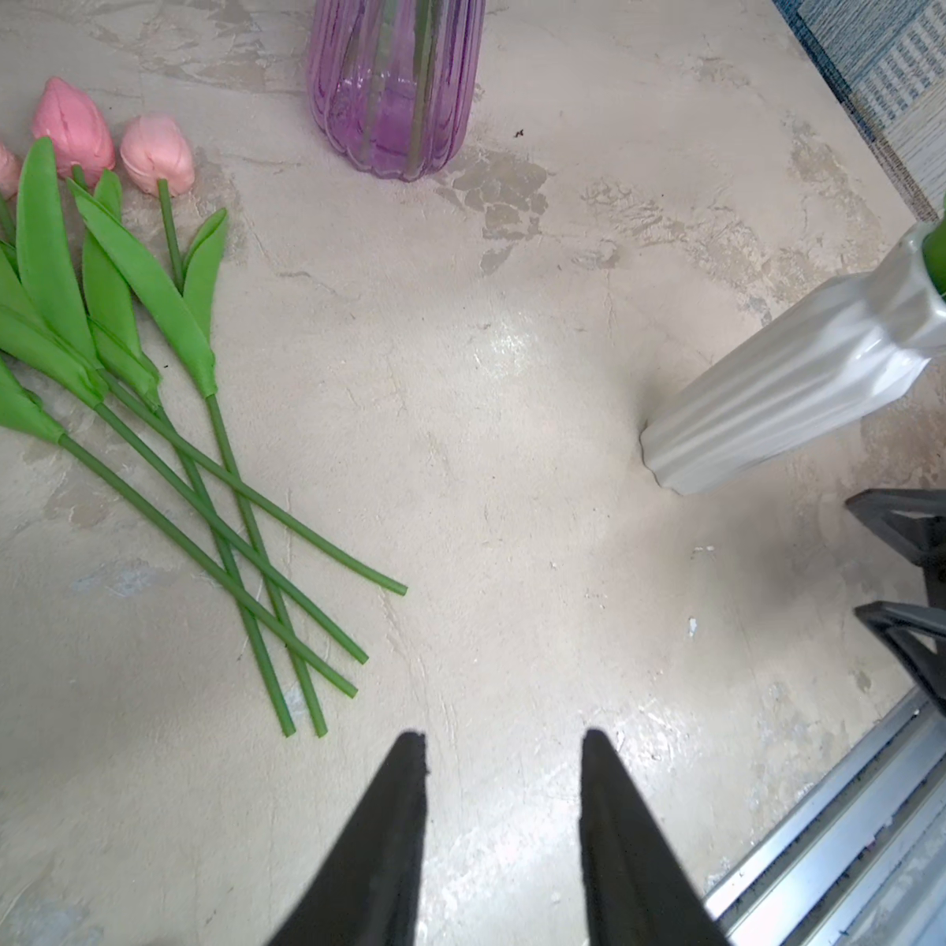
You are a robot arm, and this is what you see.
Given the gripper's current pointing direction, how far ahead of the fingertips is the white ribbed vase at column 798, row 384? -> 17.2 centimeters in the pointing direction.
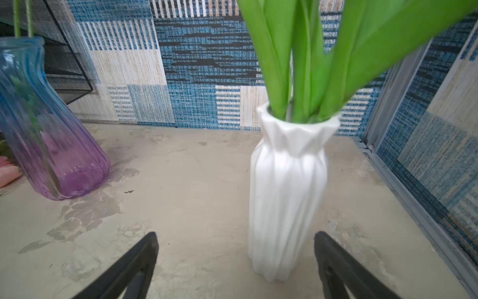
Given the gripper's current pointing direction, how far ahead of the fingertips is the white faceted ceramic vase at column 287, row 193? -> 2.3 centimeters in the pointing direction.
